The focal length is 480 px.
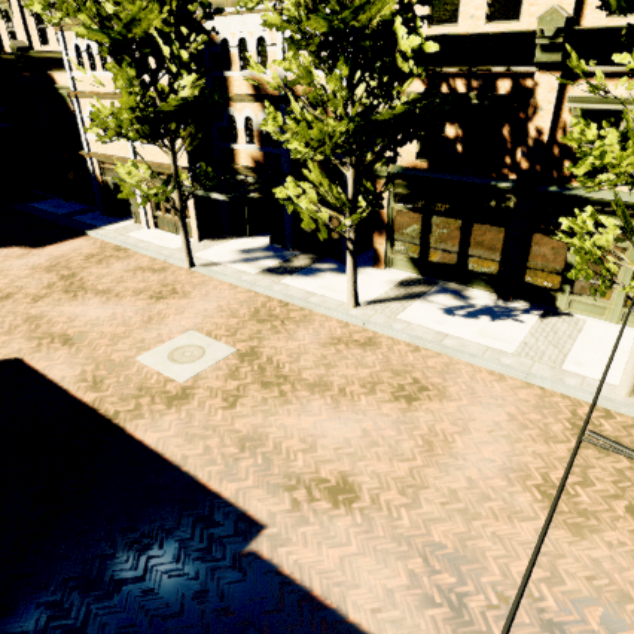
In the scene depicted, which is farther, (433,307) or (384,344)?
(433,307)

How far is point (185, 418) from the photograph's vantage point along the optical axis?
37.1 feet

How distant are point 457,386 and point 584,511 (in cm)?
415

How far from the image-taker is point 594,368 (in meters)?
12.7

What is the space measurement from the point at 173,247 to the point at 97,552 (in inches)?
608

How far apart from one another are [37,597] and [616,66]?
56.4ft

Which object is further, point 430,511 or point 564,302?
point 564,302

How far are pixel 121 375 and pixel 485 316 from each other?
11155 mm

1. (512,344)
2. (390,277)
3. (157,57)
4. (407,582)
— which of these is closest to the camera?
(407,582)

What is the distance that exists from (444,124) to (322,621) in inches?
573

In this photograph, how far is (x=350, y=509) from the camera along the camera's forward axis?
29.2 feet

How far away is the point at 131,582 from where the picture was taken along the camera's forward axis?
7718mm

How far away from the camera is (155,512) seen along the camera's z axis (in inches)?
351

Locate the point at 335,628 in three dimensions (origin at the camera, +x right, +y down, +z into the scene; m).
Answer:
(0.28, 4.63, 7.02)

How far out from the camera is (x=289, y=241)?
68.1 ft

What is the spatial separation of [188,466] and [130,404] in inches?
113

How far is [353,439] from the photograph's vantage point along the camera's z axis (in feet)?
34.7

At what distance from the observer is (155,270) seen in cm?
1964

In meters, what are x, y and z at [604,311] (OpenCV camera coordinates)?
(8.99, -0.15, 14.78)

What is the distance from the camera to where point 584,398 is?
1168 centimetres

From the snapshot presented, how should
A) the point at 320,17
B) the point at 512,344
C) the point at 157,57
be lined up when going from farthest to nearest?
the point at 157,57 → the point at 512,344 → the point at 320,17

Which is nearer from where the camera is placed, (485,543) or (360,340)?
(485,543)

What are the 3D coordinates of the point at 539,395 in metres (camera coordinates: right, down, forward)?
(5.60, 1.97, 11.91)
